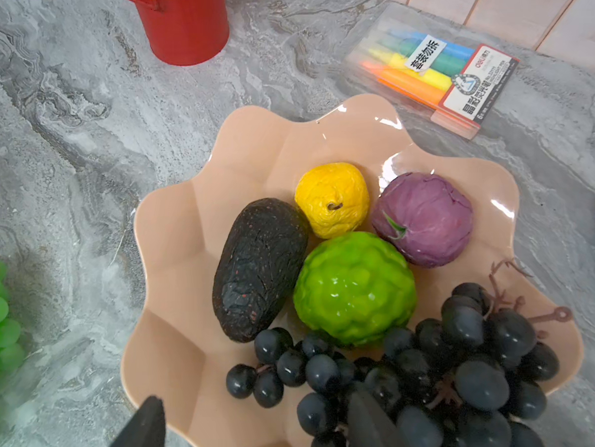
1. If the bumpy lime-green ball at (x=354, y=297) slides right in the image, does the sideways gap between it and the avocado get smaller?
no
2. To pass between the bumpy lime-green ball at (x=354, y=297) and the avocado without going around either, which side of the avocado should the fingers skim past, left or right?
right
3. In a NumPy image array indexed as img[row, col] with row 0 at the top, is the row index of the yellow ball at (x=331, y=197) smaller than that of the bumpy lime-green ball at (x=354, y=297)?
yes
